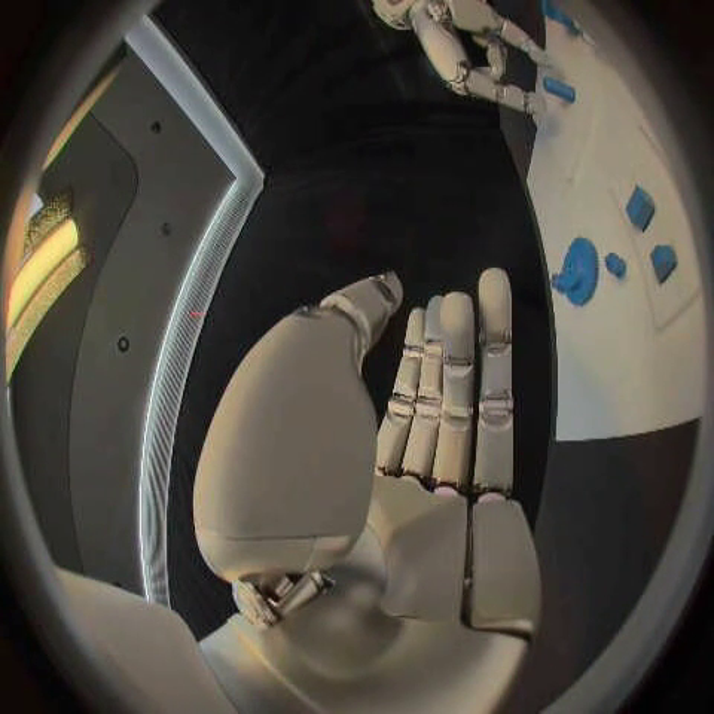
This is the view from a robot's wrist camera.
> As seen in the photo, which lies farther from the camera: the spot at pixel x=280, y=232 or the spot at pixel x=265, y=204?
the spot at pixel x=265, y=204
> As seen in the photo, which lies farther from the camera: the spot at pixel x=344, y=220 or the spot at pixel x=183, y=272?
the spot at pixel x=183, y=272
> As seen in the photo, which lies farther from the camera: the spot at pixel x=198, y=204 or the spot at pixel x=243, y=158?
the spot at pixel x=243, y=158
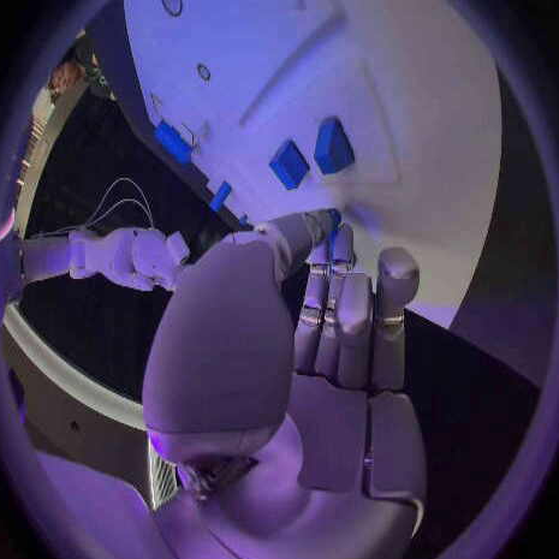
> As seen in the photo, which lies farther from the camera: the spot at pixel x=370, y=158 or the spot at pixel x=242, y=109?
the spot at pixel x=242, y=109
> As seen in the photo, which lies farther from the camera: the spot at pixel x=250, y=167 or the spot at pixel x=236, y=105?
the spot at pixel x=250, y=167
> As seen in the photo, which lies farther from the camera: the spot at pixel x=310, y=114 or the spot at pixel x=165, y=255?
the spot at pixel x=165, y=255
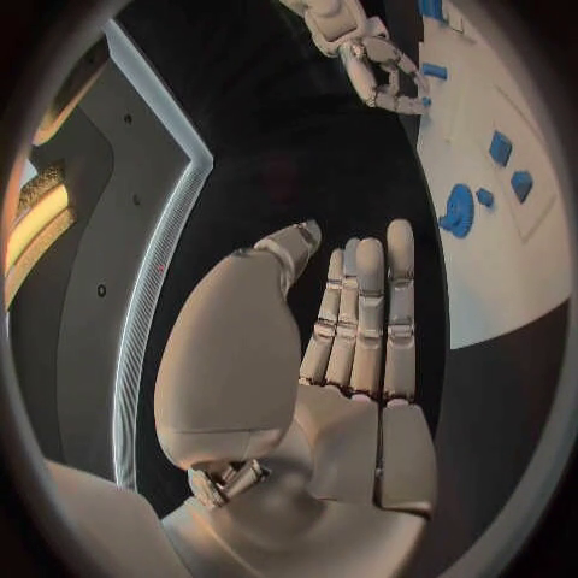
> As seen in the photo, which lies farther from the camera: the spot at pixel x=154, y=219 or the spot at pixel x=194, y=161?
the spot at pixel x=194, y=161
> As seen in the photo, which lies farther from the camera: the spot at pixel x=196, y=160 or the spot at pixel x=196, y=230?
the spot at pixel x=196, y=160
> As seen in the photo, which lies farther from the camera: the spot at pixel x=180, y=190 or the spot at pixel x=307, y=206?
the spot at pixel x=180, y=190
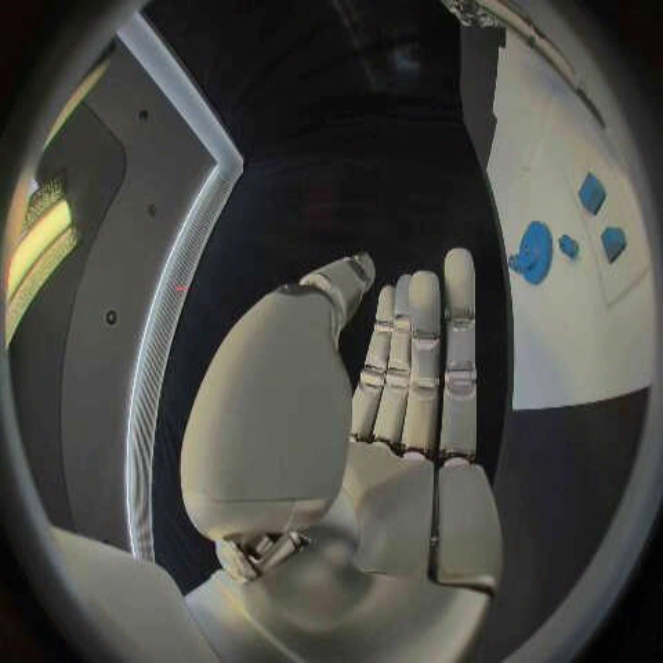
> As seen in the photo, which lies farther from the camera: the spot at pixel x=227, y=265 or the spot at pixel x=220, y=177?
the spot at pixel x=220, y=177
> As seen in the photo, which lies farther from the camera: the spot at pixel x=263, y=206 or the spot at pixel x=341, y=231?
the spot at pixel x=263, y=206
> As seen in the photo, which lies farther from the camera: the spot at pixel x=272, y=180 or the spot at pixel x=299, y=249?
the spot at pixel x=272, y=180
